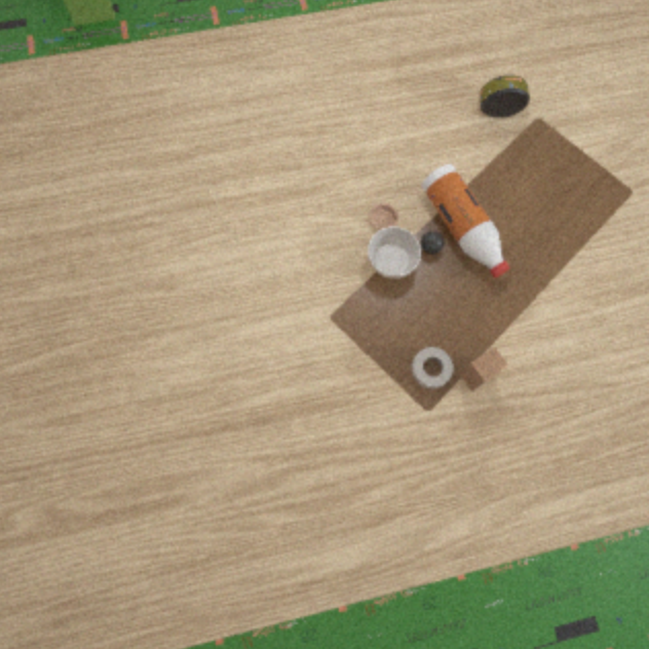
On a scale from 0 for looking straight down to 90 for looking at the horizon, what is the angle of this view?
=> Approx. 16 degrees
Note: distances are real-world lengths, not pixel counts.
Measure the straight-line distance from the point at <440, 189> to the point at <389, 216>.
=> Approx. 4 inches
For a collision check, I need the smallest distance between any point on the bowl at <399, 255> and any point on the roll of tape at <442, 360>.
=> Approx. 5 inches
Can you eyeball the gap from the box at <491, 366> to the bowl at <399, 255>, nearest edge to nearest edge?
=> Approx. 7 inches
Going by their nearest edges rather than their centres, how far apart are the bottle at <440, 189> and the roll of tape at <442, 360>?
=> Approx. 6 inches
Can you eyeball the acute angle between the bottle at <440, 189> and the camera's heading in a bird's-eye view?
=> Approx. 32 degrees
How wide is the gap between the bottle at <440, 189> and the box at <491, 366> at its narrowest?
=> Approx. 5 inches
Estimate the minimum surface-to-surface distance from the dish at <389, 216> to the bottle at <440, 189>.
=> Approx. 2 inches
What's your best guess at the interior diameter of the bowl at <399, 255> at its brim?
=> Approx. 3 inches
